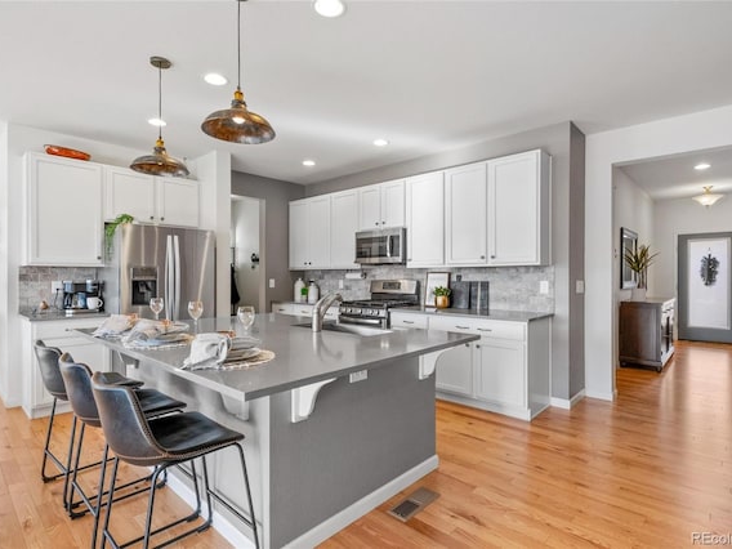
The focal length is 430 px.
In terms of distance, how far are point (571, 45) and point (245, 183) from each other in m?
4.17

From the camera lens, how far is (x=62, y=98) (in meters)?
3.29

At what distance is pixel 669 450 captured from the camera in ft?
9.82

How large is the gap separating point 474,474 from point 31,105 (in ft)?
14.1

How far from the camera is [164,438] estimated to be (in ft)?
5.56

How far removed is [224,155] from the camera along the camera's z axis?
15.8ft

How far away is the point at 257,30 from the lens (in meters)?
2.40

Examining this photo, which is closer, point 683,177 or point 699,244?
point 683,177

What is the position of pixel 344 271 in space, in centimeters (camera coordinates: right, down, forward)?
(-29, -4, 581)

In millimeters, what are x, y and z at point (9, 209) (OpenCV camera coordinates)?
(-3206, -585, 3844)

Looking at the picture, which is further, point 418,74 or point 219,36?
point 418,74

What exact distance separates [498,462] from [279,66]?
2.95 m

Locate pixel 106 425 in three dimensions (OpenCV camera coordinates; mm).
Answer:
(-951, 555, 1568)

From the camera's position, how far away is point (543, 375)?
3827mm

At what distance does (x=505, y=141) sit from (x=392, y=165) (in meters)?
1.47

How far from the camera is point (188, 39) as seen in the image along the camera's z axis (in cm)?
248

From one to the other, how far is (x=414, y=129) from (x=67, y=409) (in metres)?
4.06

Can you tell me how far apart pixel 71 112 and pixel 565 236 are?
4379 millimetres

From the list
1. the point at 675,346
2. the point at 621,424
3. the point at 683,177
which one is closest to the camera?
the point at 621,424

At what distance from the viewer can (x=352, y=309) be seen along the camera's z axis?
469 centimetres

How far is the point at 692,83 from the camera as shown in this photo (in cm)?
306

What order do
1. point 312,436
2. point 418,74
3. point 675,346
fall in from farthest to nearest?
point 675,346
point 418,74
point 312,436

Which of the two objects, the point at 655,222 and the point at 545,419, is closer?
the point at 545,419
